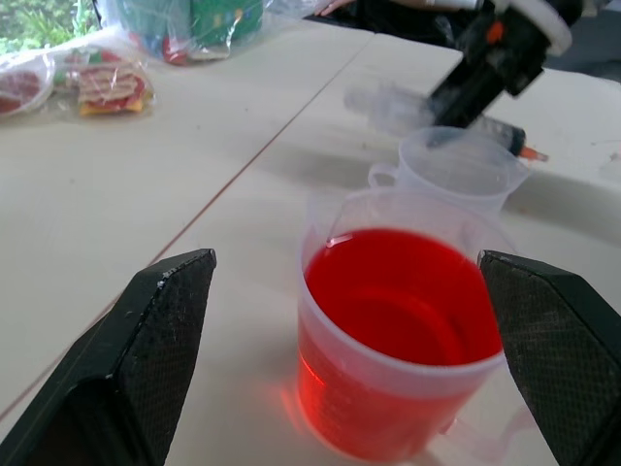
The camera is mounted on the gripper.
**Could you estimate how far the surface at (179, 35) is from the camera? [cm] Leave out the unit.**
46.3

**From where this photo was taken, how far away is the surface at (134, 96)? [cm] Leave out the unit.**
38.6

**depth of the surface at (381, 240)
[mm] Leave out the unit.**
188

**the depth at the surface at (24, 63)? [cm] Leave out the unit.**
37.2

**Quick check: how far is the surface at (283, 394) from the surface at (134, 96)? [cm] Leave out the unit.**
33.7

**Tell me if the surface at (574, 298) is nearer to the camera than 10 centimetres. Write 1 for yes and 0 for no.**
1

